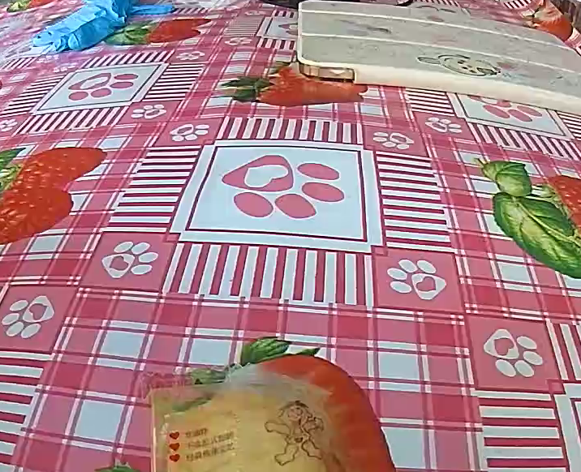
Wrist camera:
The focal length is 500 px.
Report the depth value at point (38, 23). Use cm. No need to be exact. 49
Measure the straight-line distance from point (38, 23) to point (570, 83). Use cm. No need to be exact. 52
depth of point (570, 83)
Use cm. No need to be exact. 31
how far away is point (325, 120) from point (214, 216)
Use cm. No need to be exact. 9
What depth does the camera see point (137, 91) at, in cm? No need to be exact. 29
